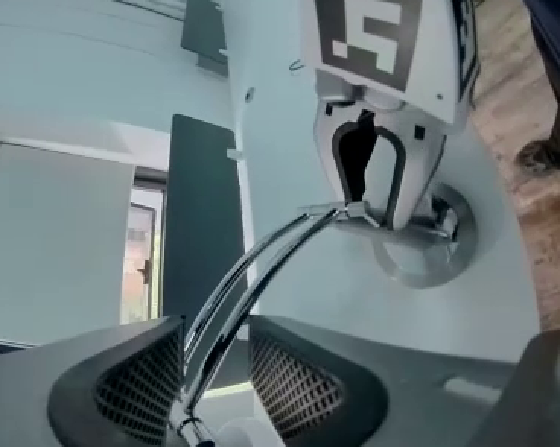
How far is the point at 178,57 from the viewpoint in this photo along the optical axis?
2.957 feet

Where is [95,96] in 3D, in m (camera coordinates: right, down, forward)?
(-0.633, -0.453, 0.569)

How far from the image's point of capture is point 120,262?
648 millimetres

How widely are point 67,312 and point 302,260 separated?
2.295ft

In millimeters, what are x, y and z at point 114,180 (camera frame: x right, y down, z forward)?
(-618, -161, 714)

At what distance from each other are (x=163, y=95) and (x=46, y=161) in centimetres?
53.5

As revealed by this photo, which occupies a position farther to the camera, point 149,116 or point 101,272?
point 149,116

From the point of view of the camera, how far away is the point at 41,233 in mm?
492

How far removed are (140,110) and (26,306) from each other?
77.0cm

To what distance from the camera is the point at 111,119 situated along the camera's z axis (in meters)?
0.587

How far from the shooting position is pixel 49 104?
453 mm

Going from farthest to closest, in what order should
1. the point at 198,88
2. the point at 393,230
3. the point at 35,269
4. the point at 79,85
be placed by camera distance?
the point at 198,88 > the point at 79,85 > the point at 35,269 > the point at 393,230

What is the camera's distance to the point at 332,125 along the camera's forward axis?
182 millimetres

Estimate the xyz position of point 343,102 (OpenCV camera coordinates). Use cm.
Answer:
(5.1, -9.1, 16.5)

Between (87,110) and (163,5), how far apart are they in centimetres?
105.2

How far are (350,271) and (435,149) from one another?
322mm

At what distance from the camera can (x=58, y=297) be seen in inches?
18.92

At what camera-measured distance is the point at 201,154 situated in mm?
672

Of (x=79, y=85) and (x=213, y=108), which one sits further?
(x=213, y=108)

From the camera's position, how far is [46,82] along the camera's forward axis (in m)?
0.455

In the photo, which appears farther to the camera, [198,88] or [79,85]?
[198,88]

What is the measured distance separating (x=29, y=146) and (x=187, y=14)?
1030 millimetres

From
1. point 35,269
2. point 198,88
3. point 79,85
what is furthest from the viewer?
point 198,88
